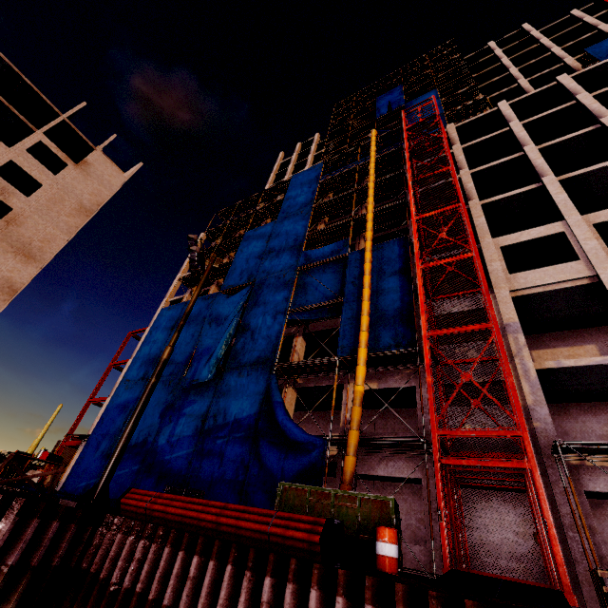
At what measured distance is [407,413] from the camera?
59.6ft

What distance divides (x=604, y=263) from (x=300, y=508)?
54.2 ft

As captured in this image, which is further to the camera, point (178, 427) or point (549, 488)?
point (178, 427)

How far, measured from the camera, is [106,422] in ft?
74.7

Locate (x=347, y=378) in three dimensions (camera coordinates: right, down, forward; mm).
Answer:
(2388, 4120, 16797)

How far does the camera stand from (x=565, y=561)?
364 inches

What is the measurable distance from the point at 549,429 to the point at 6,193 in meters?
42.3

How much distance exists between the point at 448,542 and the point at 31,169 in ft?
138

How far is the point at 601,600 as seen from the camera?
6.64 m

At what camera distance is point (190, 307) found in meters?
14.1

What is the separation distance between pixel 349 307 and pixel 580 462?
487 inches

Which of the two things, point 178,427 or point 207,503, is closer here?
point 207,503

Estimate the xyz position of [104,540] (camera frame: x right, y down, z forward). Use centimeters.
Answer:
(-544, 646, 831)

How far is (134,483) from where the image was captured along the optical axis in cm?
1758

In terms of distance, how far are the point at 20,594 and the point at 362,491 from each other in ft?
46.8

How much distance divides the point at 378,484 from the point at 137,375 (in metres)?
19.8

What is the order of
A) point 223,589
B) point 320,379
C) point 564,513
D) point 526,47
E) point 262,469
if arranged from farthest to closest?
point 526,47 → point 320,379 → point 262,469 → point 564,513 → point 223,589

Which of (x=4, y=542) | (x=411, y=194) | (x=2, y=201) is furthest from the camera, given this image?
(x=2, y=201)

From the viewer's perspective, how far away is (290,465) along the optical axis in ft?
43.5

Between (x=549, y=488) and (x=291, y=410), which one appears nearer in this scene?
(x=549, y=488)

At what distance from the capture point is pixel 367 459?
1388 centimetres

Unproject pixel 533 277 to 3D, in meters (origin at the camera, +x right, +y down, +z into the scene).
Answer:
(11.44, -1.30, 15.16)

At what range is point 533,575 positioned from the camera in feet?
30.9
